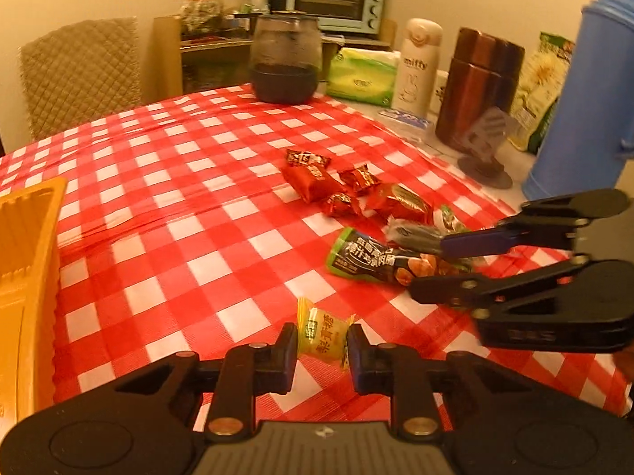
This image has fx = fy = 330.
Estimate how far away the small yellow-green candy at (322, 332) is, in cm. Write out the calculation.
Actual span: about 2.2 cm
Opposite edges: (315, 357), (328, 313)
Span in pixels = sqrt((328 - 315)^2 + (357 - 313)^2) = 46 px
Distance from the camera = focal length * actual span / span in pixels = 330 * 2.2 / 46 = 15.8 cm
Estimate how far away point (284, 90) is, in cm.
51.8
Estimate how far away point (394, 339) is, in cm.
21.7
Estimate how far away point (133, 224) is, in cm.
27.3
